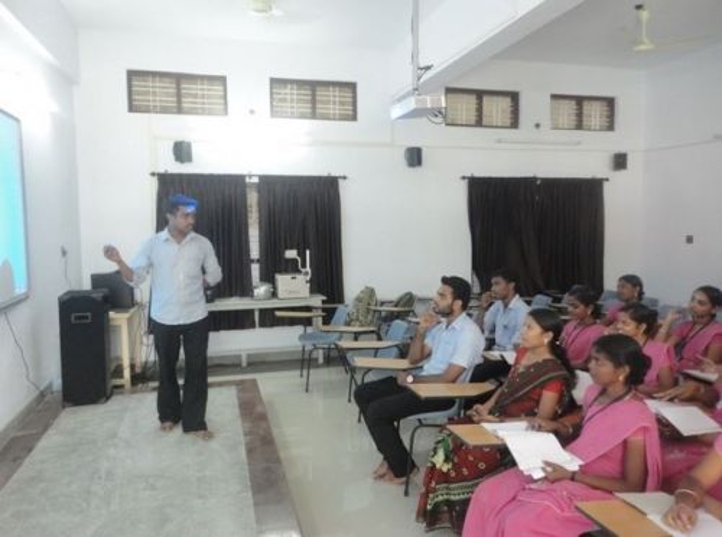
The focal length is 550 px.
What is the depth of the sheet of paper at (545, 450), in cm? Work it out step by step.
Edges: (498, 432), (582, 464)
True span: about 34.9 cm
Span in the image = sqrt((582 - 498)^2 + (464 - 432)^2) = 90 px
Distance = focal length * true span / span in the image = 550 * 34.9 / 90 = 213.3 cm
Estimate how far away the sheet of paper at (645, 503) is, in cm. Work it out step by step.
Edges: (617, 496), (673, 496)
True span: about 18.7 cm
Span in the image = 673 - 617 = 56 px
Distance = focal length * true span / span in the image = 550 * 18.7 / 56 = 183.7 cm
